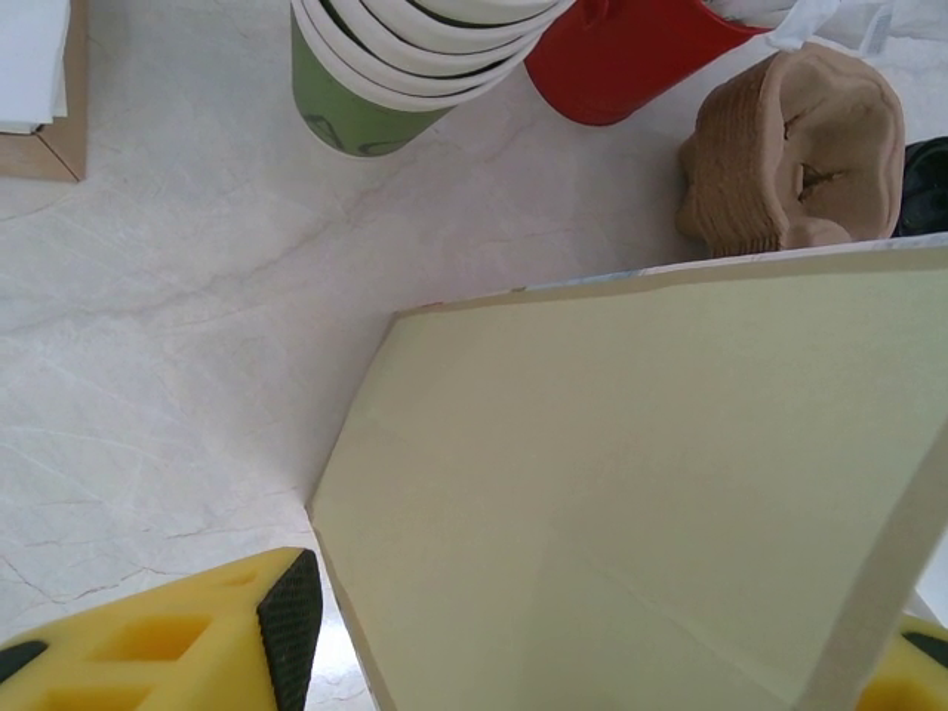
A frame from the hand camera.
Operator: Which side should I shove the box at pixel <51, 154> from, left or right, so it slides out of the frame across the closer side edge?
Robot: right
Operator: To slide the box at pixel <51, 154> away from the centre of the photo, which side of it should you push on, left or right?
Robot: right
